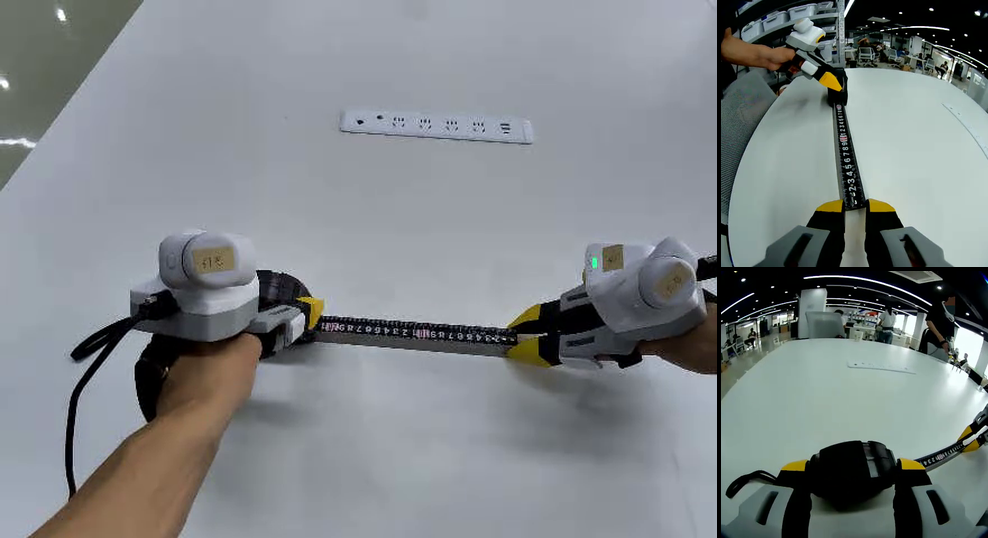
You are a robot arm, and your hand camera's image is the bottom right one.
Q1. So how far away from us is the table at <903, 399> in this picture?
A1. about 29.3 cm

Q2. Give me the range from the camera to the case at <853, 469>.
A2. about 7.1 cm

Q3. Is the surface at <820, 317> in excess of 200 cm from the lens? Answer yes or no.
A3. no

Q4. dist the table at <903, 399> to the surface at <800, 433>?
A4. about 25.5 cm

